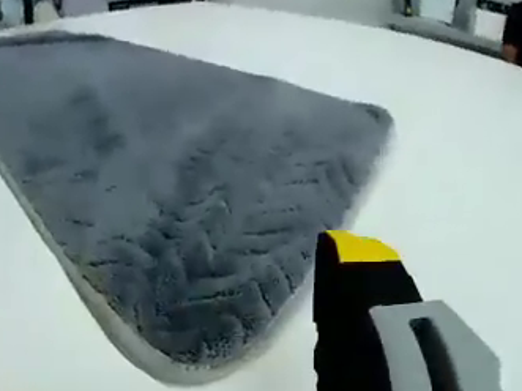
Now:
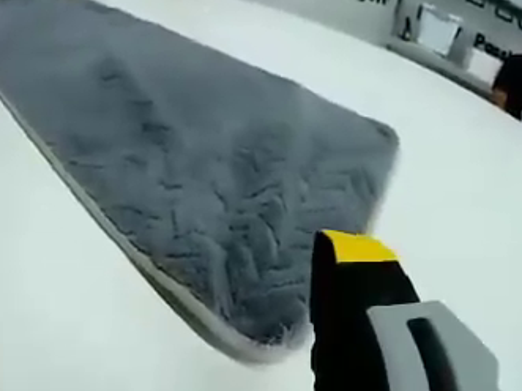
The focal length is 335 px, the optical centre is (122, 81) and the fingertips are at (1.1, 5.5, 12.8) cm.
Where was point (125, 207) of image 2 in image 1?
[64, 219]
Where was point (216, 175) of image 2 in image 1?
[163, 182]
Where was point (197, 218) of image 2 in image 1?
[128, 226]
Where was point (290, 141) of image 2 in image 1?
[258, 138]
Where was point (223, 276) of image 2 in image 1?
[145, 286]
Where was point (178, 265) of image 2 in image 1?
[98, 273]
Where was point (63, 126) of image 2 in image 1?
[25, 151]
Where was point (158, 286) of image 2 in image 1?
[83, 295]
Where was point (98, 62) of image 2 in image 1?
[69, 87]
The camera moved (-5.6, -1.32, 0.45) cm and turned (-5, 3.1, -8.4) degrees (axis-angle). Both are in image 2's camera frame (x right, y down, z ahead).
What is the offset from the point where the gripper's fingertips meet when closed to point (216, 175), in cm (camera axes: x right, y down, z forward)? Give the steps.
Same point in image 1: (163, 182)
Lens distortion: small
Corrected for the turn = (163, 182) rotated by (5, -3.1, 8.4) degrees = (131, 154)
Disparity in x = 131 - 216 = -85 px
Pixels from centre = 131 - 122 = 9 px
Depth = (focal length · move right - pixels from centre · move ahead) / disparity = (335 · (-5.6) - 9 · 0.45) / (-85) = (-1876 - 4.05) / (-85) = -1880.05 / (-85) = 22.1 cm
Right of the camera ≈ 6.6 cm
Down from the camera ≈ 6.6 cm
Offset = (right, down, depth) - fingertips = (6.6, 6.6, 22.1) - (1.1, 5.5, 12.8) = (5.5, 1.1, 9.3) cm
Between the fingers? no
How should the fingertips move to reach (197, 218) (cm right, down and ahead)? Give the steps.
Same point in image 1: (128, 226)
Lens distortion: large, but it mostly cancels out here
Corrected for the turn = (128, 226) rotated by (5, -3.1, 8.4) degrees = (92, 191)
Disparity in x = 92 - 197 = -105 px
Pixels from centre = 92 - 122 = -30 px
Depth = (focal length · move right - pixels from centre · move ahead) / disparity = (335 · (-5.6) - (-30) · 0.45) / (-105) = (-1876 - (-13.5)) / (-105) = -1862.5 / (-105) = 17.7 cm
Right of the camera ≈ 4.3 cm
Down from the camera ≈ 7.9 cm
Offset = (right, down, depth) - fingertips = (4.3, 7.9, 17.7) - (1.1, 5.5, 12.8) = (3.2, 2.4, 4.9) cm
Between the fingers? no
